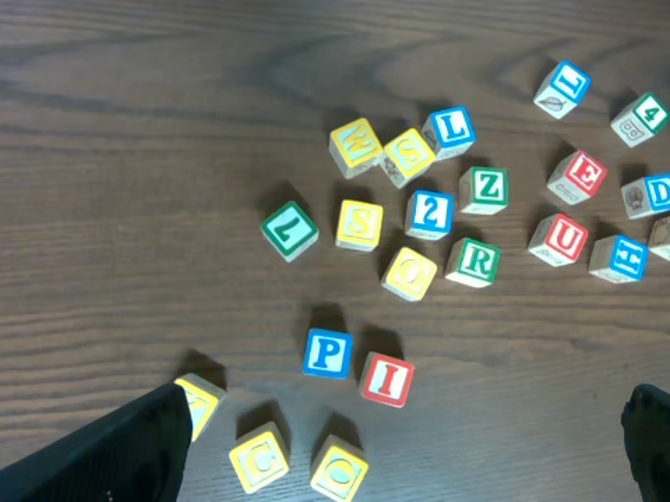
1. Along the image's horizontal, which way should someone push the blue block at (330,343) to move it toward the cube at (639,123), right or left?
Right
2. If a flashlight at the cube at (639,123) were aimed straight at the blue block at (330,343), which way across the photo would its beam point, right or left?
Left
